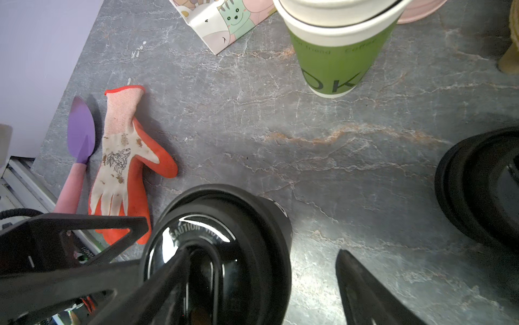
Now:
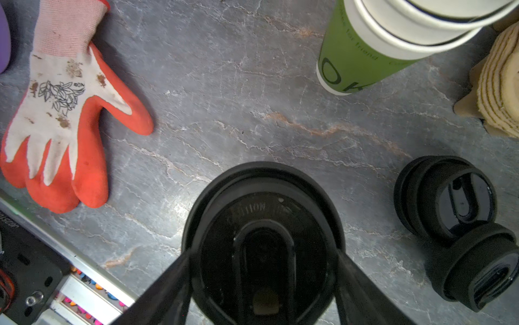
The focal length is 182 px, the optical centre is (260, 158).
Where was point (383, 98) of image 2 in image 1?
[390, 85]
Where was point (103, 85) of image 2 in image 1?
[140, 146]
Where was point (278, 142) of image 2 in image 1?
[281, 160]
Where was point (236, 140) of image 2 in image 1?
[242, 166]
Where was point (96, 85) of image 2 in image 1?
[136, 147]
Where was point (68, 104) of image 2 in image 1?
[122, 165]
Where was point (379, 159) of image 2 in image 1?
[403, 154]
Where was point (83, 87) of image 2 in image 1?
[129, 150]
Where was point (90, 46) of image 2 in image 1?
[132, 120]
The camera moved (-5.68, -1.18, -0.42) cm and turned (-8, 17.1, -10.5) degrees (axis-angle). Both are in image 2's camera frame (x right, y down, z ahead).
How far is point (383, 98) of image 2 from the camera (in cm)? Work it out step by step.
Same point in image 1: (390, 85)
Lens distortion: small
Corrected for the turn = (390, 85) rotated by (8, -17.1, 10.5) degrees = (337, 86)
Disparity in x = 337 - 383 = -46 px
Pixels from centre = 337 - 260 = 77 px
Depth = (focal length · move right - pixels from centre · move ahead) / disparity = (182 · (-5.68) - 77 · (-0.42)) / (-46) = (-1033.76 - (-32.34)) / (-46) = -1001.42 / (-46) = 21.8 cm
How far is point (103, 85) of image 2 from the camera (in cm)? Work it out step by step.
Same point in image 1: (140, 146)
Lens distortion: small, but non-square pixels can throw off triangulation
Depth ≈ 18.5 cm
